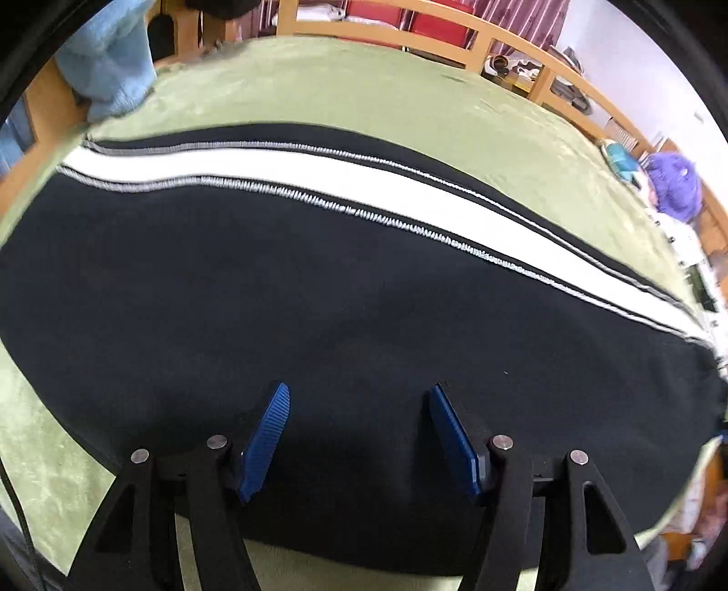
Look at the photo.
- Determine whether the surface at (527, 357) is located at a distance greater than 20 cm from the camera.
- nope
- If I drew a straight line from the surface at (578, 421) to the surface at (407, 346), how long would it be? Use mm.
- roughly 130 mm
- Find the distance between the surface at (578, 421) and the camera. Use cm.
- roughly 13.0 cm
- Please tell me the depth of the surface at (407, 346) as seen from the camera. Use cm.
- roughly 12.9 cm
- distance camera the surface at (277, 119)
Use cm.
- roughly 25.6 cm
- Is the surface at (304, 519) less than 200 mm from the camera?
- yep
